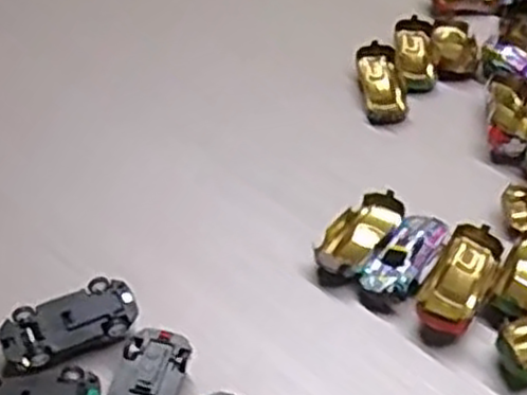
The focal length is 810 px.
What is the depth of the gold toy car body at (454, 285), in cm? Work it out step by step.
Edge pixels: (490, 229), (421, 340)
True size ≈ 6.8 cm
Apparent size = √((490 − 421)² + (340 − 229)²) = 131 px
Distance = focal length × true size ÷ apparent size = 810 × 6.8 ÷ 131 = 42.0 cm
